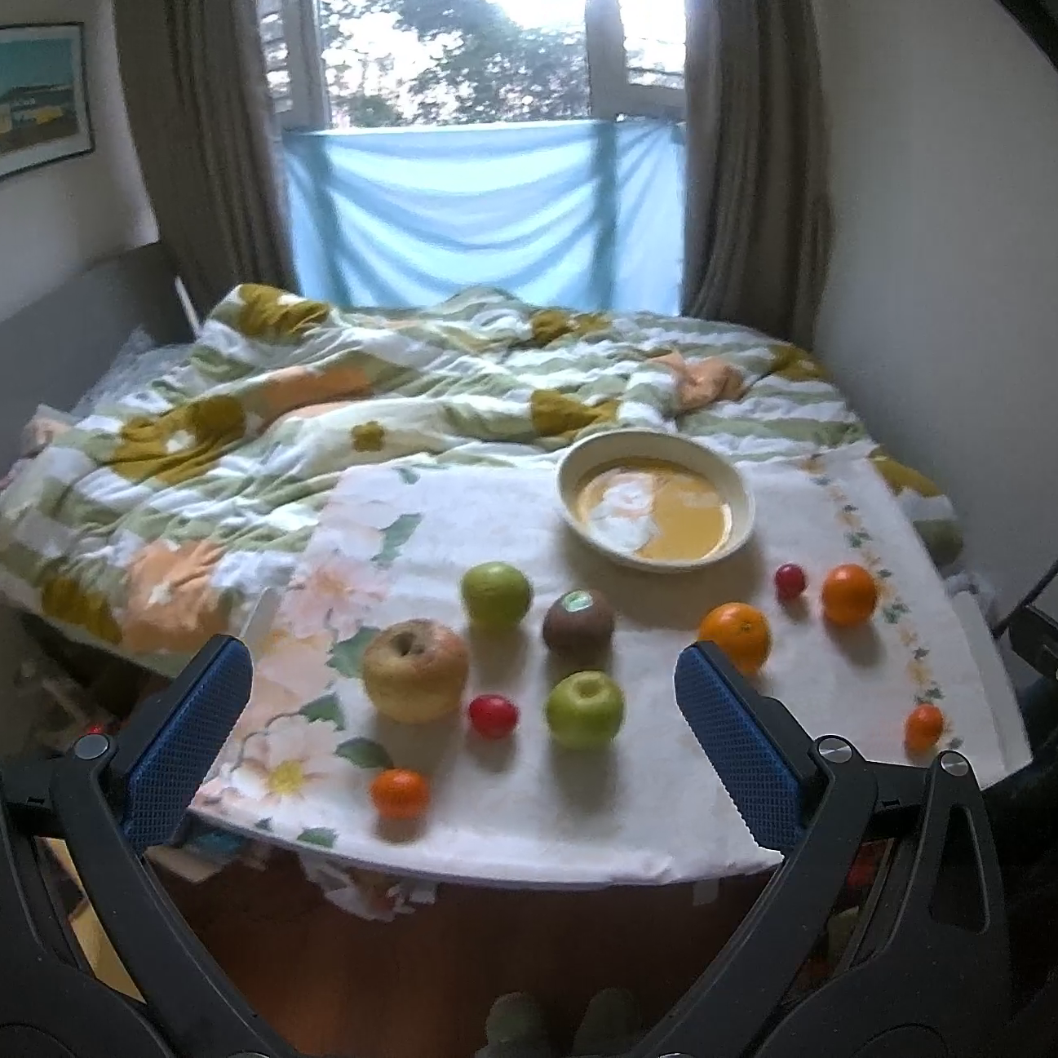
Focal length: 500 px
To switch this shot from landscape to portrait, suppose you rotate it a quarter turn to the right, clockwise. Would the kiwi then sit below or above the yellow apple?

Below

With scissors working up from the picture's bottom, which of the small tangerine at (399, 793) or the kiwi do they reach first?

The small tangerine

